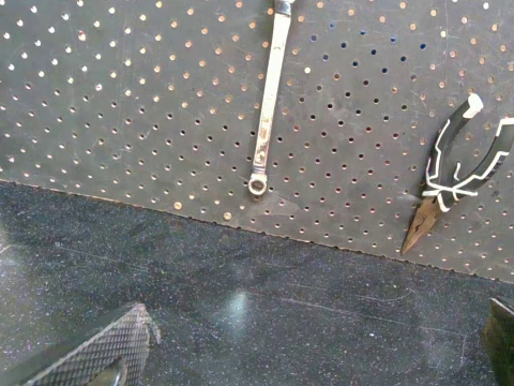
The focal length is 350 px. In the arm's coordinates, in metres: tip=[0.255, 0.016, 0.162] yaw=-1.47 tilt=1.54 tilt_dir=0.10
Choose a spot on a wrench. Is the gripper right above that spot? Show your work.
Wrench: pixel (270, 97)
Spot straight below the gripper: below the picture
Error right in the picture ~ -0.050 m
Error up in the picture ~ 0.239 m
Picture right, in the arm's axes = (cos(yaw), sin(yaw)) = (cos(-1.47), sin(-1.47)) = (0.101, -0.995)
Picture up, in the arm's axes = (-sin(yaw), cos(yaw)) = (0.995, 0.101)
Move = error right * picture right + error up * picture up = -0.050 * (0.101, -0.995) + 0.239 * (0.995, 0.101) = (0.233, 0.074) m
New position = tip + move = (0.255, 0.016) + (0.233, 0.074) = (0.488, 0.090) m
Distance to move = sqrt(0.233**2 + 0.074**2) = 0.244 m
Lined up (within 0.02 m)? 0.244 >= 0.02, so no
